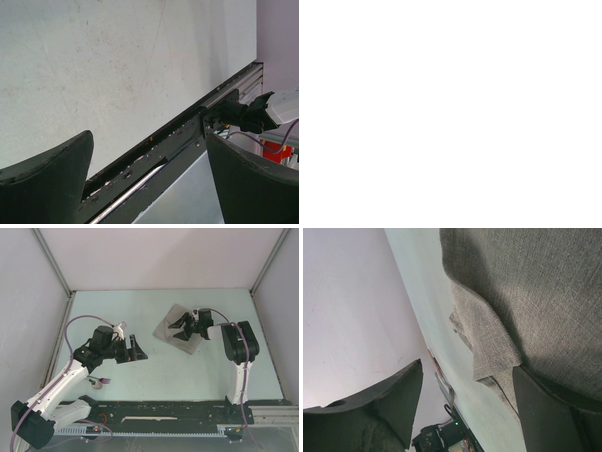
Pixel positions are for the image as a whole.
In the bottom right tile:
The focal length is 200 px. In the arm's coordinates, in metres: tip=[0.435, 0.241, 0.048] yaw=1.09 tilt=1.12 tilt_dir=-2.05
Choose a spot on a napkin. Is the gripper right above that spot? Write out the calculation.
Napkin: pixel (489, 344)
Going straight down, the gripper lands at: (493, 352)
Gap right in the picture ≈ -0.006 m
Gap up in the picture ≈ 0.003 m
Picture right, in the arm's axes = (cos(yaw), sin(yaw)) = (cos(1.09), sin(1.09)) = (0.462, 0.887)
Picture up, in the arm's axes = (-sin(yaw), cos(yaw)) = (-0.887, 0.462)
Move = gap right × picture right + gap up × picture up = -0.006 × (0.462, 0.887) + 0.003 × (-0.887, 0.462) = (-0.005, -0.004) m
New position = tip + move = (0.435, 0.241) + (-0.005, -0.004) = (0.430, 0.237) m
Distance to move = √((-0.005)² + (-0.004)²) = 0.006 m
Lined up (within 0.02 m)? 0.006 < 0.02, so yes
